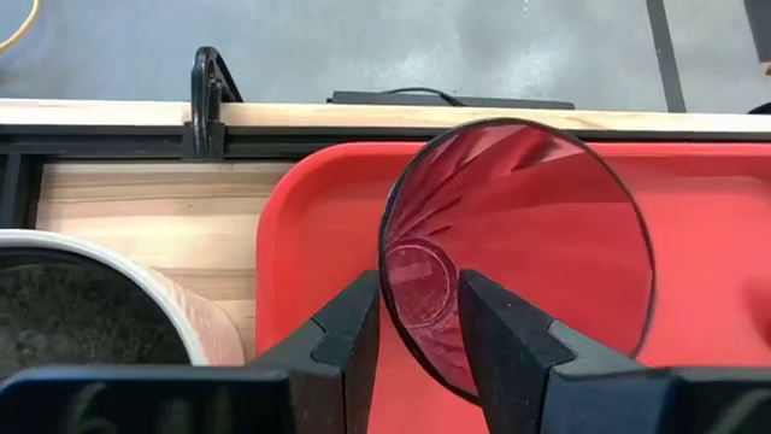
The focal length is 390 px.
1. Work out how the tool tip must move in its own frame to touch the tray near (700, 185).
right: 24.1 cm, down: 2.4 cm, forward: 20.7 cm
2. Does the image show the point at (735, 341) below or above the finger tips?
below
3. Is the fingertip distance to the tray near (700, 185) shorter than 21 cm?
no
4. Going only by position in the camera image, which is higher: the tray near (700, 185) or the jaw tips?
the tray near (700, 185)
